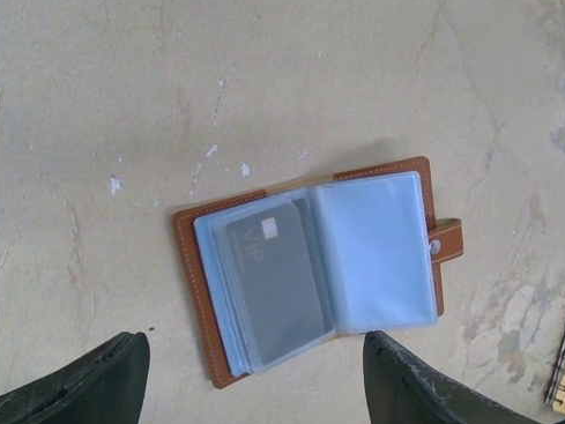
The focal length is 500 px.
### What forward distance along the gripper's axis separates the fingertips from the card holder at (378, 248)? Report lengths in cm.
12.1 cm

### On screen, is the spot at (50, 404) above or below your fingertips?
below

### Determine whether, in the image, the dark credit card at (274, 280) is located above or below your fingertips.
above

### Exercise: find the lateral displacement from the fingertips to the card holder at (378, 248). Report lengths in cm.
6.6 cm to the right

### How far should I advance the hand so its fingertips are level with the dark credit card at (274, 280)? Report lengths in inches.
3.9 in

